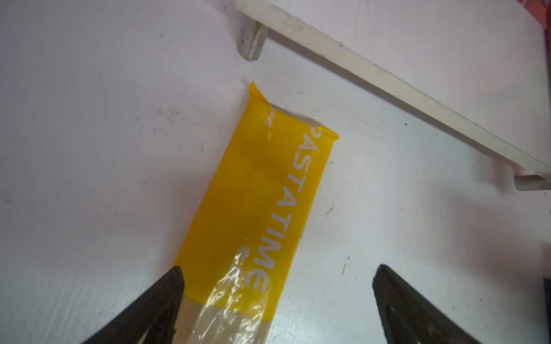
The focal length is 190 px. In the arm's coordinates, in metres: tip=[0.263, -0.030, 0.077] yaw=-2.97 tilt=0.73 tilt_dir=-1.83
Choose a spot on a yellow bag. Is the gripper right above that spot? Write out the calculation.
Yellow bag: pixel (240, 245)
Going straight down, the gripper lands at: (254, 259)
Error right in the image ≈ -0.011 m
Error up in the image ≈ 0.009 m
Image right, in the arm's axes = (cos(yaw), sin(yaw)) = (cos(-2.97), sin(-2.97)) = (-0.985, -0.171)
Image up, in the arm's axes = (-sin(yaw), cos(yaw)) = (0.171, -0.985)
Move = error right × image right + error up × image up = -0.011 × (-0.985, -0.171) + 0.009 × (0.171, -0.985) = (0.012, -0.007) m
New position = tip + move = (0.263, -0.030) + (0.012, -0.007) = (0.275, -0.037) m
Distance to move = √(0.012² + (-0.007)²) = 0.014 m
Lined up (within 0.02 m)? 0.014 < 0.02, so yes
